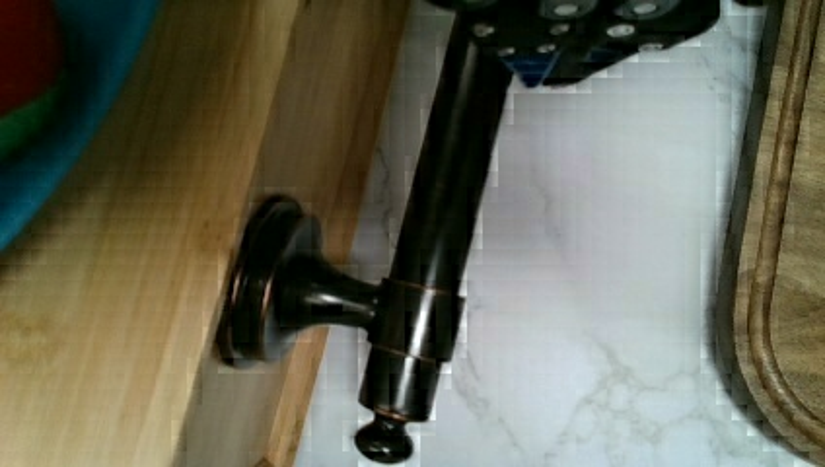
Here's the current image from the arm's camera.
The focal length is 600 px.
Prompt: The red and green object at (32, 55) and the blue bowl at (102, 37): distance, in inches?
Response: 0.7 in

